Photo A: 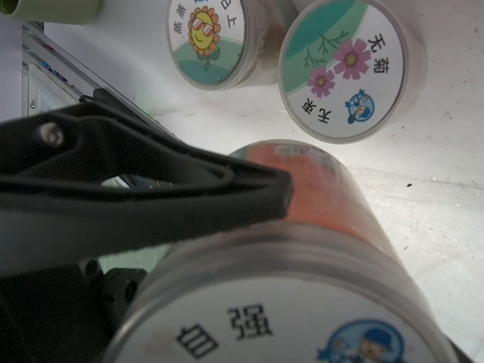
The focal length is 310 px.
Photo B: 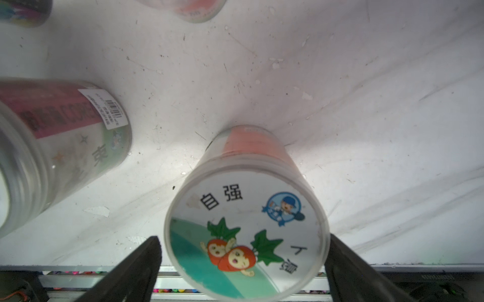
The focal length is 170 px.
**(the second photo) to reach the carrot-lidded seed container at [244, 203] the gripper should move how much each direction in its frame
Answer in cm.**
right by 0.1, then up by 3.3, then back by 0.5

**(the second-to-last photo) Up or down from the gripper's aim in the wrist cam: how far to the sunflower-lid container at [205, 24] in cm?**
up by 7.3

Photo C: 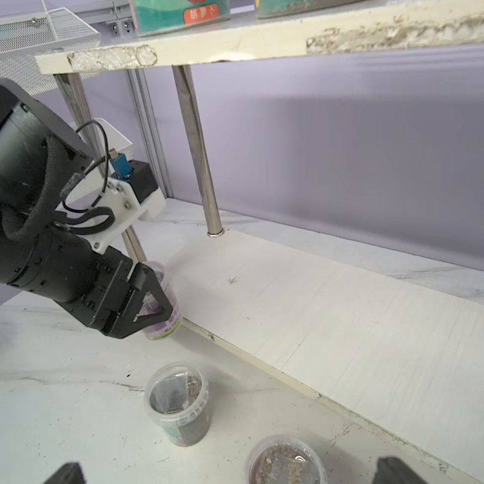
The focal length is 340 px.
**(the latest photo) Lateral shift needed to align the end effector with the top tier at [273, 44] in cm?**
right by 2.2

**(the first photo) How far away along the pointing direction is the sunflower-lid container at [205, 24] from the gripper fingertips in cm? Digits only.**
19.0

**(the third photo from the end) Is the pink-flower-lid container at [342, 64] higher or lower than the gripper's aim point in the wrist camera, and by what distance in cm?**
up by 5.6

